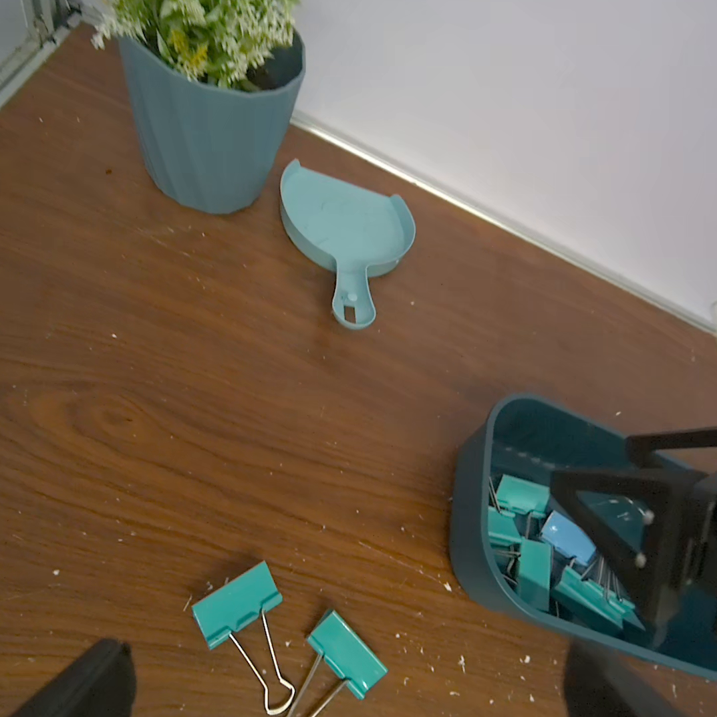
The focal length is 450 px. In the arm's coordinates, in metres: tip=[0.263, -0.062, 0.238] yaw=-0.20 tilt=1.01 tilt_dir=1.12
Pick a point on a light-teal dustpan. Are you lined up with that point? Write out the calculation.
Light-teal dustpan: pixel (351, 228)
Spot straight below the gripper: (211, 645)
Error right in the picture ~ 0.095 m
Error up in the picture ~ 0.358 m
Picture right, in the arm's axes = (cos(yaw), sin(yaw)) = (cos(-0.20), sin(-0.20)) = (0.980, -0.199)
Picture up, in the arm's axes = (-sin(yaw), cos(yaw)) = (0.199, 0.980)
Move = error right * picture right + error up * picture up = 0.095 * (0.980, -0.199) + 0.358 * (0.199, 0.980) = (0.164, 0.332) m
Target = tip + move = (0.263, -0.062) + (0.164, 0.332) = (0.427, 0.270) m
Distance to move = sqrt(0.164**2 + 0.332**2) = 0.370 m
Lined up (within 0.02 m)? 0.370 >= 0.02, so no
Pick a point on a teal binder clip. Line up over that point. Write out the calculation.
Teal binder clip: pixel (249, 595)
Spot straight below the gripper: (211, 645)
Error right in the picture ~ 0.020 m
Error up in the picture ~ 0.027 m
Picture right, in the arm's axes = (cos(yaw), sin(yaw)) = (cos(-0.20), sin(-0.20)) = (0.980, -0.199)
Picture up, in the arm's axes = (-sin(yaw), cos(yaw)) = (0.199, 0.980)
Move = error right * picture right + error up * picture up = 0.020 * (0.980, -0.199) + 0.027 * (0.199, 0.980) = (0.025, 0.022) m
Target = tip + move = (0.263, -0.062) + (0.025, 0.022) = (0.288, -0.040) m
Distance to move = sqrt(0.025**2 + 0.022**2) = 0.033 m
Lined up before moving (within 0.02 m)? 0.033 >= 0.02, so no
